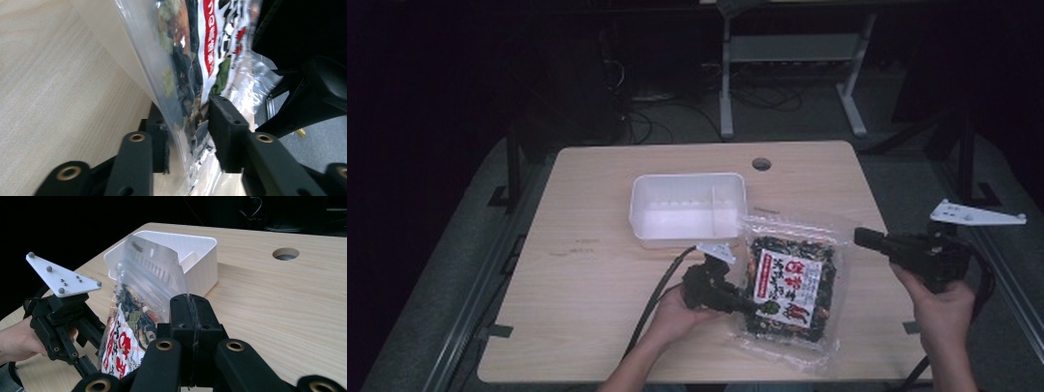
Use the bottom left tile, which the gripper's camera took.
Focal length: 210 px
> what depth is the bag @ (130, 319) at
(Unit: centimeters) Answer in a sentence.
From where the picture was taken, the bag @ (130, 319) is about 15.1 centimetres away.
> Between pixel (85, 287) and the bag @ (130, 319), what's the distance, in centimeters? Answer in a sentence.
The estimated distance from the bag @ (130, 319) to pixel (85, 287) is 15.0 centimetres.
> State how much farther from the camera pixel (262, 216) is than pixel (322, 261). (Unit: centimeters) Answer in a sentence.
How much farther pixel (262, 216) is than pixel (322, 261) from the camera: 128.0 centimetres.
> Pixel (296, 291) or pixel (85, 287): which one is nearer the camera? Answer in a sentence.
In the depth comparison of pixel (296, 291) and pixel (85, 287), the closer one is pixel (85, 287).
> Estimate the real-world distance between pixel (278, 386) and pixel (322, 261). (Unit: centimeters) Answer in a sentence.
The Euclidean distance from pixel (278, 386) to pixel (322, 261) measures 43.5 centimetres.
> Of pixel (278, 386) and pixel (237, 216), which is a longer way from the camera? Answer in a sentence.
In this photo, of pixel (278, 386) and pixel (237, 216), the more distant one is pixel (237, 216).
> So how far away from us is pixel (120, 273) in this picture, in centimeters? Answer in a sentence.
The distance from the camera to pixel (120, 273) comes out to 17.8 centimetres.
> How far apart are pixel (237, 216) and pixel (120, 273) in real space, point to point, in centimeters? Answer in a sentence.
As the crow flies, pixel (237, 216) to pixel (120, 273) is 144.0 centimetres.
